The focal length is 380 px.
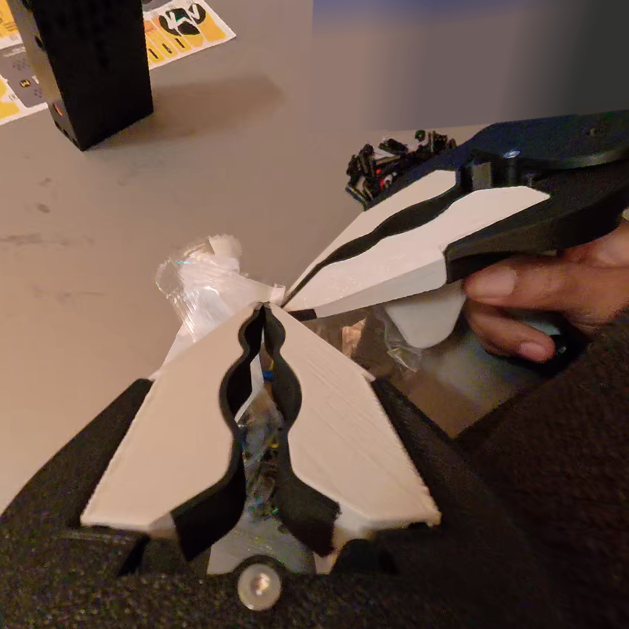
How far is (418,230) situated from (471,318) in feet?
0.268

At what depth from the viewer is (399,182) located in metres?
0.199

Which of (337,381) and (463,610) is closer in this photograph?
(463,610)

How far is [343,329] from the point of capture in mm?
225

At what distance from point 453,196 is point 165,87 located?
20.8cm

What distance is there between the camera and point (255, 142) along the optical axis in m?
0.263

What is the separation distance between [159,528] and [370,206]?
0.165 metres

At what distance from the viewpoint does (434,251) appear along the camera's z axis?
0.144 meters

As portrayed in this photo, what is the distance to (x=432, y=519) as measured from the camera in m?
0.066

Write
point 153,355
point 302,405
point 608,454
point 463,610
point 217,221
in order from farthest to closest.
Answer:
point 217,221, point 153,355, point 608,454, point 302,405, point 463,610

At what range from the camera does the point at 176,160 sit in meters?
0.239

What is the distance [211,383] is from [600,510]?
110 millimetres

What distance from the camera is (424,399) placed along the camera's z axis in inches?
8.84

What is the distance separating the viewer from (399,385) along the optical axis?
0.223m

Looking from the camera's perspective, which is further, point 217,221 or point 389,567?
point 217,221

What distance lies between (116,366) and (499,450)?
0.577ft

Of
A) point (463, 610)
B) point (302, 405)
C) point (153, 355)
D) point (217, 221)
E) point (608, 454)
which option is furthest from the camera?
point (217, 221)

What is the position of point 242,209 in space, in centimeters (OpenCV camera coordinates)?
(-4.7, -6.5, 23.9)

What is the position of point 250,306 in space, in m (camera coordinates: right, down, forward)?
(-0.024, -0.003, 0.133)

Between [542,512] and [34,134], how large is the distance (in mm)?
306

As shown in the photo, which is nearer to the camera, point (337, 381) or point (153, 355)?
point (337, 381)

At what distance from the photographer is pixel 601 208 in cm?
13.8

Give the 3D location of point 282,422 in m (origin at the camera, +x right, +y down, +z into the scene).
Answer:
(-0.015, 0.047, 0.163)
